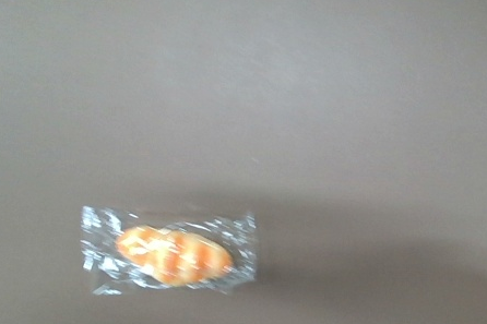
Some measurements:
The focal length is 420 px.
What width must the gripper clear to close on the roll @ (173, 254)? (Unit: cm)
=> 9.2 cm
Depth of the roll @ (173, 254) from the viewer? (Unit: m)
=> 0.476 m
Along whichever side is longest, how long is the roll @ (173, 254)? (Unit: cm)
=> 21.1 cm
